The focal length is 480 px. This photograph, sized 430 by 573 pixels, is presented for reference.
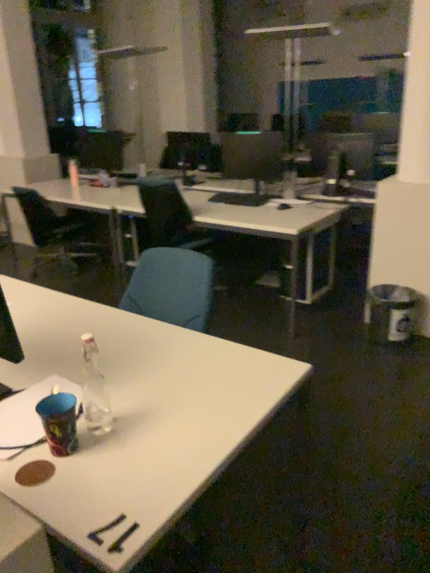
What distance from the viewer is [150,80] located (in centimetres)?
441

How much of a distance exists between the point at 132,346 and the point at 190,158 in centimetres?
318

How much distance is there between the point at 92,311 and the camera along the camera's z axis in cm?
183

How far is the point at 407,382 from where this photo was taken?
2.59 metres

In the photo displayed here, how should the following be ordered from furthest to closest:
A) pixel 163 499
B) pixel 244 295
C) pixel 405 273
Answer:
pixel 244 295, pixel 405 273, pixel 163 499

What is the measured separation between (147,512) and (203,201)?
3007 millimetres

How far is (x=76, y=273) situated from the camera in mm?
4465

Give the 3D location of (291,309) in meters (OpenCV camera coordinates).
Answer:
(0.54, 0.20, 3.34)

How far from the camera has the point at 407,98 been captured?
2.81 metres

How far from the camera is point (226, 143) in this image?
3.82 meters

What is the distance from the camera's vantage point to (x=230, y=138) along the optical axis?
3797 millimetres

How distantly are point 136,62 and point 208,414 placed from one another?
3994 mm

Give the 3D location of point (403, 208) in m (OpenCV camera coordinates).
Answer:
(1.15, -0.44, 2.92)

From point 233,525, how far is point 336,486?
457 millimetres

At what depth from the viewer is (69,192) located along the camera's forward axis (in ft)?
14.9

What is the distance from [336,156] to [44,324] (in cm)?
281

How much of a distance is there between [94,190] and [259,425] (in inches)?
146

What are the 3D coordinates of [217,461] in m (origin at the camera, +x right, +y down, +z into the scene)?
(0.01, 0.40, 1.05)

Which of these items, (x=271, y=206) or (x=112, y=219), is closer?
(x=271, y=206)

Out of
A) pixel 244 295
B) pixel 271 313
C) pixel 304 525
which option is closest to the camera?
pixel 304 525

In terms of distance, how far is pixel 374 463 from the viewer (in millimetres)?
2033

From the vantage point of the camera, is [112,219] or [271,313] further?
[112,219]

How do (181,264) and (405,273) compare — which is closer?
(181,264)
